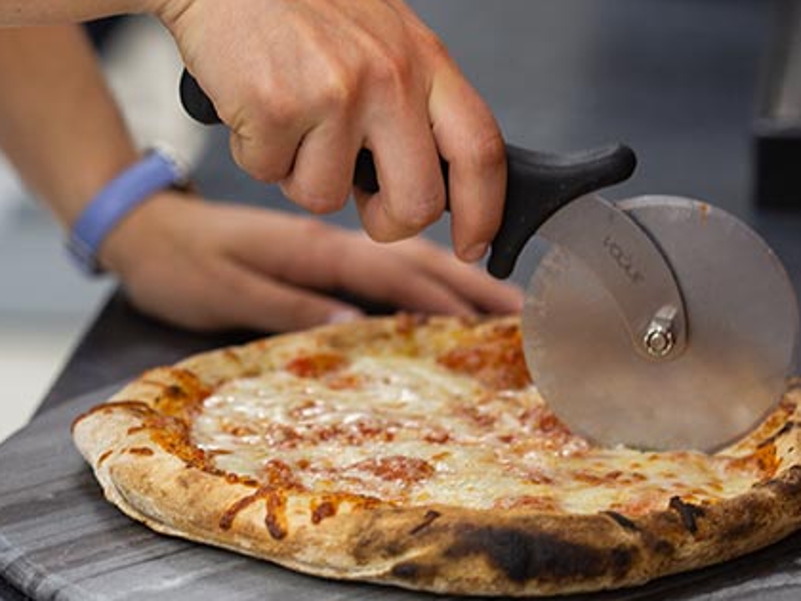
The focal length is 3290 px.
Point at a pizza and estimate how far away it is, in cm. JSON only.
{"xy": [445, 464], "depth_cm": 120.5}
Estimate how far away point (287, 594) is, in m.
1.123
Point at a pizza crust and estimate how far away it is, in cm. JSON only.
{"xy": [439, 535], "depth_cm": 111.4}
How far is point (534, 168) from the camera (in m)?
1.186
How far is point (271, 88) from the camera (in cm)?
113.1
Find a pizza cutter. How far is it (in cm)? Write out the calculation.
Position in the image: (632, 302)
Edge pixels: (185, 73), (780, 393)
Size in the image = sqrt((780 - 185)^2 + (393 - 73)^2) = 676 px
Real size: about 25.1 cm
Depth = focal length * real size / size in the image = 3290 * 25.1 / 676 = 122.2 cm
